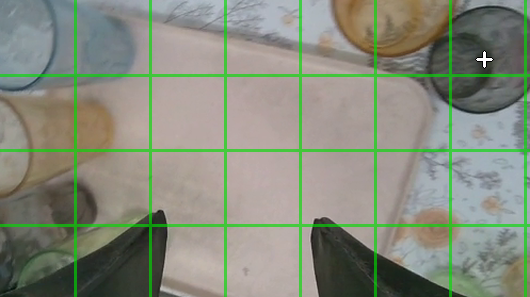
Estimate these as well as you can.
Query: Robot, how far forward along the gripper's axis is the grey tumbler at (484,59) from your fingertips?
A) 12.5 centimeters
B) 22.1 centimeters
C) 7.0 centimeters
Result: B
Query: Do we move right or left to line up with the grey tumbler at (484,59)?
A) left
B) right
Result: B
